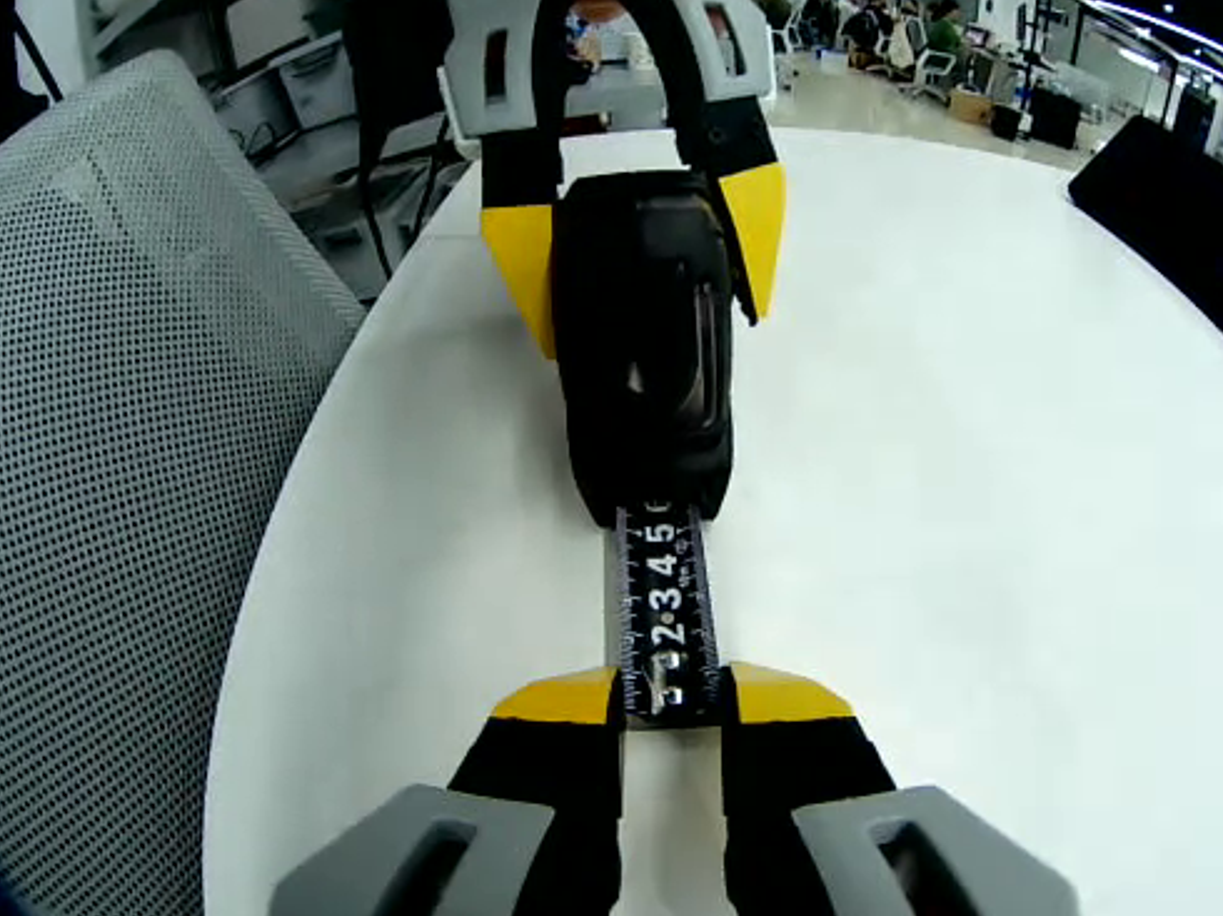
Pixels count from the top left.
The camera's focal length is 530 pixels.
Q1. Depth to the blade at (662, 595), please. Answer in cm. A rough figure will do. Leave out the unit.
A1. 13

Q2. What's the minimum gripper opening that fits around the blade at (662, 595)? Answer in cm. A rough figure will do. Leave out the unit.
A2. 2

